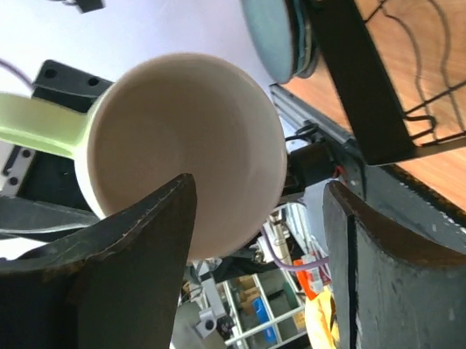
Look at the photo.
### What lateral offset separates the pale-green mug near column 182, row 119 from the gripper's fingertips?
left: 3.8 centimetres

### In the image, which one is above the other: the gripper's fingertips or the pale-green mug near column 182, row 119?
the pale-green mug near column 182, row 119

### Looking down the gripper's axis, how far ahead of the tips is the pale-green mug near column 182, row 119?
4.1 centimetres

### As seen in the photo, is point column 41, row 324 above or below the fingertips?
below

